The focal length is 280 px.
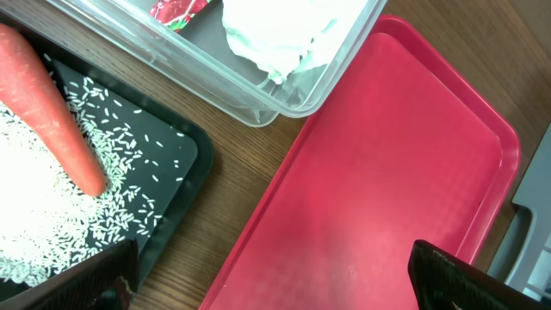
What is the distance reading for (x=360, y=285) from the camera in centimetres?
32.2

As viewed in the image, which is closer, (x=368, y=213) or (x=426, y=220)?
(x=368, y=213)

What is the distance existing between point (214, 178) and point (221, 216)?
3.7 cm

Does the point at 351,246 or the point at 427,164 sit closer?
the point at 351,246

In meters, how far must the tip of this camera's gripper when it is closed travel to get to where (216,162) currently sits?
0.177

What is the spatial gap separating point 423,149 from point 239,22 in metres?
0.257

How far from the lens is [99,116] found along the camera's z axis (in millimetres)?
226

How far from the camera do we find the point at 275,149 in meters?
0.280

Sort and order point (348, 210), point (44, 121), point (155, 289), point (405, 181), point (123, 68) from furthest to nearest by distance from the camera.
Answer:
point (405, 181) > point (348, 210) > point (155, 289) > point (123, 68) > point (44, 121)

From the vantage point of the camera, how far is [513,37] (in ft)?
1.240

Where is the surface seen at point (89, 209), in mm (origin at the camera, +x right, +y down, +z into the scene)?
(-154, 44, 229)

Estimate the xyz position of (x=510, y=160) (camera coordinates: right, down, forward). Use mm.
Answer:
(320, 6, 376)

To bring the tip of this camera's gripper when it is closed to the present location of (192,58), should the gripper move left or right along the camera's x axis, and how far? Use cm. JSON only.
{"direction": "left", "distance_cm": 4.6}

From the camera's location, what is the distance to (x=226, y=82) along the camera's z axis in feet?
0.538

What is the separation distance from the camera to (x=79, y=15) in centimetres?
21.7

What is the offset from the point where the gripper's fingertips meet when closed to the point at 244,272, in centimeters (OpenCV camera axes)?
(-3.0, 8.2, 18.1)

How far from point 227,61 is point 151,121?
8.5 cm

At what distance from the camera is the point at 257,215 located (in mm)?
275

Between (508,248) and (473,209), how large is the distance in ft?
0.285

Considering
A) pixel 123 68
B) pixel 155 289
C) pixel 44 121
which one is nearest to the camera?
pixel 44 121

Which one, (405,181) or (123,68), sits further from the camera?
(405,181)

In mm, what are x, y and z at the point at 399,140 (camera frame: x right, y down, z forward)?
(144, -18, 325)

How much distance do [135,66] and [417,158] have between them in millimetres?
317

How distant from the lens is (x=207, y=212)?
26.3 cm

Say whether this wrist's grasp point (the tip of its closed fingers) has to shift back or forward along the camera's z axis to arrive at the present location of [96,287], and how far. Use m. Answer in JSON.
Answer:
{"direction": "back", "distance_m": 0.022}

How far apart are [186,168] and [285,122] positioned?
105 mm

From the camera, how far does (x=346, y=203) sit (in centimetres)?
30.8
